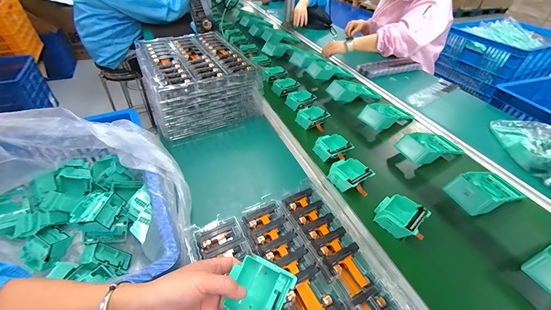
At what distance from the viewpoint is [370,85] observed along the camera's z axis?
37.67 inches

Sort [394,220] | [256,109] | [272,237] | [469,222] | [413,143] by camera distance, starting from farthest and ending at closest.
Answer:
[256,109], [413,143], [469,222], [394,220], [272,237]

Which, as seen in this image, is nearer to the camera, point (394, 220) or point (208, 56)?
point (394, 220)

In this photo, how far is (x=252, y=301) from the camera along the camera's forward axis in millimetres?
322

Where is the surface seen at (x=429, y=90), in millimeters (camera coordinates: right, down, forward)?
(588, -247, 964)

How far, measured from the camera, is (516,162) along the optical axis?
2.188 ft

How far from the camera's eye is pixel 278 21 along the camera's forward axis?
1.741 m

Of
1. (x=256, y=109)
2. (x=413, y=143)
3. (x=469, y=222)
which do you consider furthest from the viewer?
(x=256, y=109)

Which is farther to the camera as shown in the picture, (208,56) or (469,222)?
(208,56)

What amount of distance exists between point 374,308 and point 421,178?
368 mm

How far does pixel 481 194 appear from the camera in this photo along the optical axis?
511 millimetres

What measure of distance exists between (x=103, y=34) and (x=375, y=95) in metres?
1.418

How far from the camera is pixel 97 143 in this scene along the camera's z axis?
0.580m

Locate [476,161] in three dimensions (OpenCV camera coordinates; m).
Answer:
(0.538, 0.016, 0.676)

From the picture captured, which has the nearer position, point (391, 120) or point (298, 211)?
point (298, 211)

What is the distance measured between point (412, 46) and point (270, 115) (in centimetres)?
75.2

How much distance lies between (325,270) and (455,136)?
65.4 cm

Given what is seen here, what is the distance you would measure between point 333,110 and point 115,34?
1.288 metres

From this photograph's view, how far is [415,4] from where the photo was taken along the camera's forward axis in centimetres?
104.3

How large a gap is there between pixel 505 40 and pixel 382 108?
1.615m

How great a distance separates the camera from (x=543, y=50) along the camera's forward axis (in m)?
1.438

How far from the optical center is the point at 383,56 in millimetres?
1094

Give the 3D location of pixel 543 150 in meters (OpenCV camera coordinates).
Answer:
(0.679, -0.013, 0.639)
